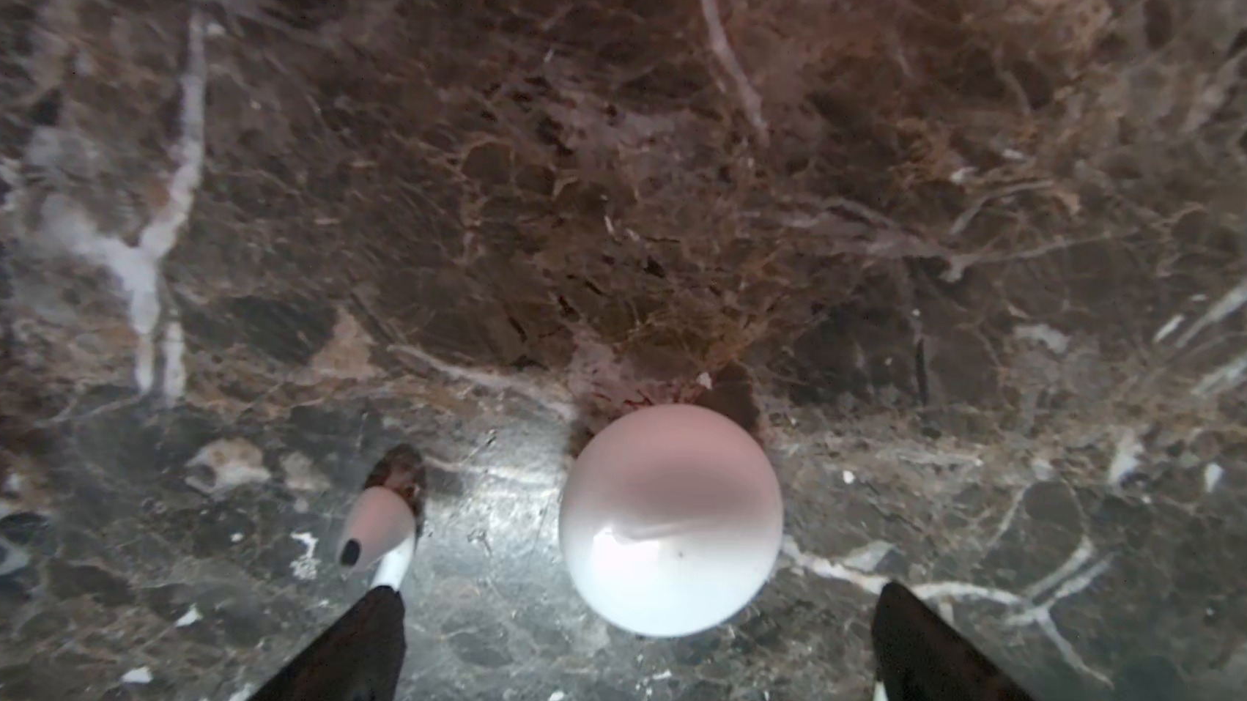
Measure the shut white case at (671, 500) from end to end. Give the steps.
Actual size ≈ 5.0 cm
Edges: (671, 404), (671, 637)
Size in pixels = 637 - 404 = 233 px
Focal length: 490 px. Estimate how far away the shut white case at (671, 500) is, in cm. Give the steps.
Depth = focal length × actual size / size in pixels = 490 × 5.0 / 233 = 10.5 cm
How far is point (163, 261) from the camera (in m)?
0.097
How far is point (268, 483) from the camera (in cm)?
11.1
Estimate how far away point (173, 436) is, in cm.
10.6
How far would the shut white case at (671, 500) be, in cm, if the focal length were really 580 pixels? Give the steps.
Depth = focal length × actual size / size in pixels = 580 × 5.0 / 233 = 12.4 cm
